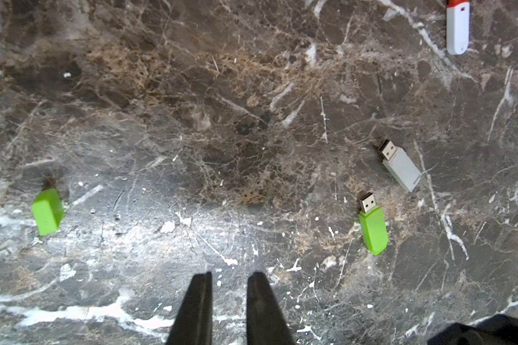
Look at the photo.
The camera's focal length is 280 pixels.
1. Relative to the gripper, how far over to the left or right is the grey usb drive near x=397, y=161? Reply in plain English.
The side-to-side move that centers the gripper on the grey usb drive near x=397, y=161 is 5.6 inches right.
2. The green plastic cap near x=48, y=209 — how far ahead of the fingertips along the approach axis? Reply in plain English.
To be level with the green plastic cap near x=48, y=209, the gripper must still advance 1.8 inches.
3. left or right of the jaws: the green plastic cap near x=48, y=209
Reply in plain English.
In the photo, the green plastic cap near x=48, y=209 is found to the left of the gripper.
4. find the forward offset of the grey usb drive near x=397, y=161 from the fingertips along the gripper's axis
Reply in plain English.
For the fingertips to be even with the grey usb drive near x=397, y=161, the arm must advance 5.3 inches.
5. do i go right to grab the green usb drive near x=372, y=218?
yes
6. After a 8 inches push forward along its pointing axis, is the end effector still shy of the green usb drive near x=372, y=218?
no
